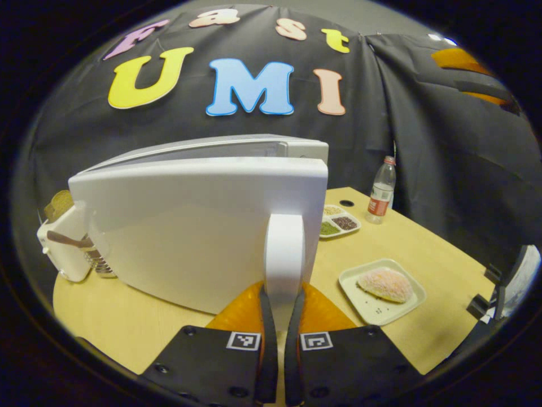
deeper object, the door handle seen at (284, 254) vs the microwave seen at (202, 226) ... The microwave
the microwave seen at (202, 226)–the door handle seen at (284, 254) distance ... 7.3 centimeters
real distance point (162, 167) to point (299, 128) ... 69.3 centimeters
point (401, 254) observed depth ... 36.6 centimeters
